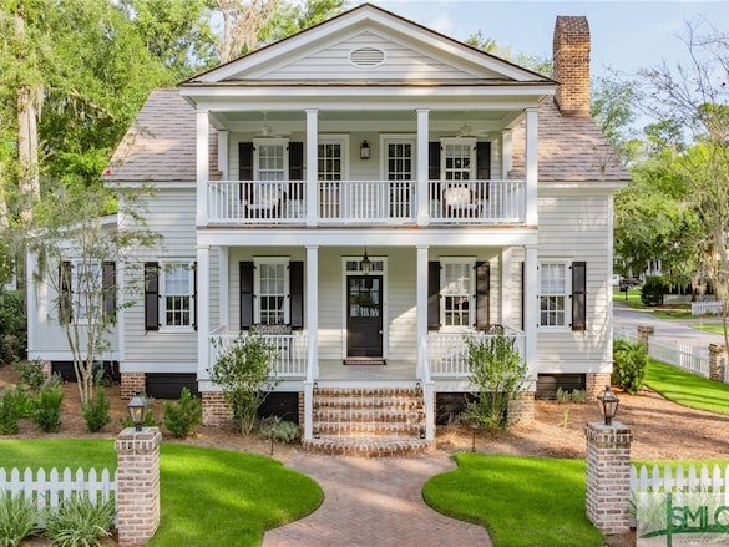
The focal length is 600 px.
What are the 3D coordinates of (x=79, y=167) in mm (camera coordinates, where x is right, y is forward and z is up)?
(-12091, 25454, 4489)

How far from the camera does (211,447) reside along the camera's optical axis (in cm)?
1032

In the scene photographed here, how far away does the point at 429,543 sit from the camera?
6.93m

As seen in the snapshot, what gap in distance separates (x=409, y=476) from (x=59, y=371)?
34.9 ft

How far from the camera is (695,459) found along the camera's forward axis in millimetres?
9753

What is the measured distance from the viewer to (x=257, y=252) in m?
14.4

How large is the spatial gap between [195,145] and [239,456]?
8.44 m

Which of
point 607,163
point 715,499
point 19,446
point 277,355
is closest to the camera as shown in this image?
point 715,499

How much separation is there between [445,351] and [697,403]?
6.39 metres

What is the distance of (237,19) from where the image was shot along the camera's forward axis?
1168 inches

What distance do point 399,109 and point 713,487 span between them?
28.2ft

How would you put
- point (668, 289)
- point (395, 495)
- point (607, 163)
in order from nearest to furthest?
1. point (395, 495)
2. point (607, 163)
3. point (668, 289)

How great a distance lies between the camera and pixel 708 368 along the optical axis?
17027 mm

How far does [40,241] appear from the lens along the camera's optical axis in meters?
12.0

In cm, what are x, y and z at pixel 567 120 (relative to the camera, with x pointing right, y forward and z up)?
(543, 1599, 410)

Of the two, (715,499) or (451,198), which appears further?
(451,198)

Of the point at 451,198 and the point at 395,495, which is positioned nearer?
the point at 395,495

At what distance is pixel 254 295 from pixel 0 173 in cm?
1203

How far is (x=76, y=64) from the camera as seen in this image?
23.7 meters

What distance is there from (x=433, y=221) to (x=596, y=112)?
25.3 metres

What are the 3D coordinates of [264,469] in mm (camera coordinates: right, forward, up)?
(-1536, 9243, -3015)

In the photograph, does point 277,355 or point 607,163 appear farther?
point 607,163

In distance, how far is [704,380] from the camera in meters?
16.6
